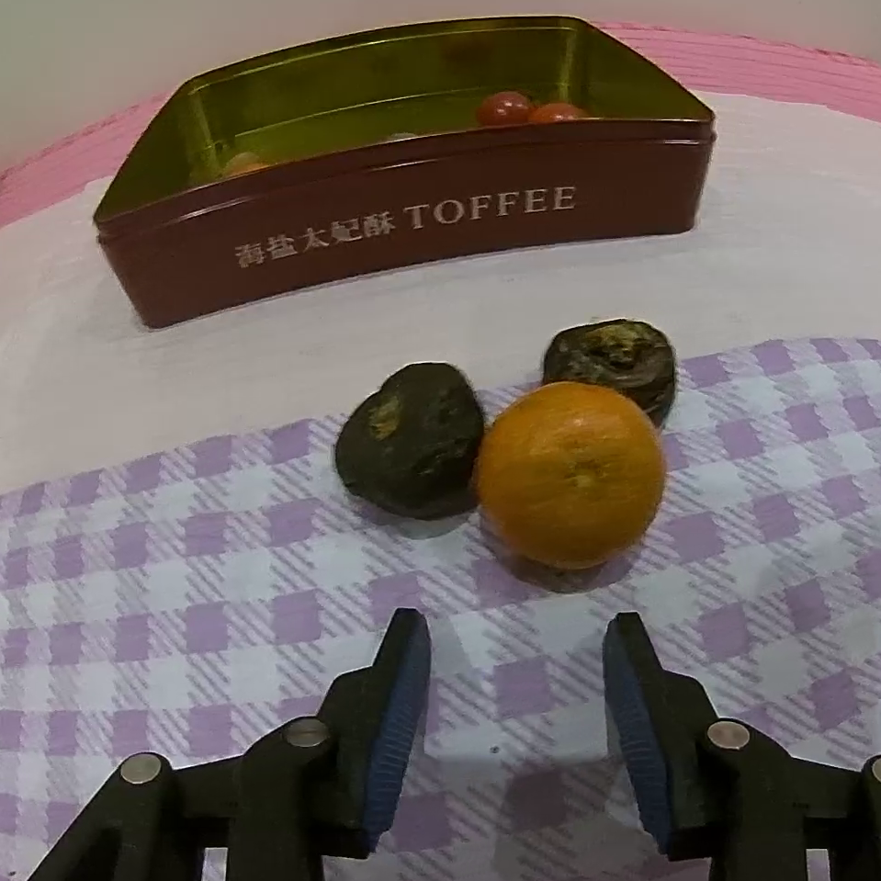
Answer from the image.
1. For a narrow frame that holds only half the photo, right or left, which half should go in so the part of the checked purple cloth located at [166, 547] is excluded? Format: JSON
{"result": "right"}
2. To set a cup down as far from the checked purple cloth located at [166, 547] as possible, which side of the image should it go on, left or right? Format: JSON
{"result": "right"}
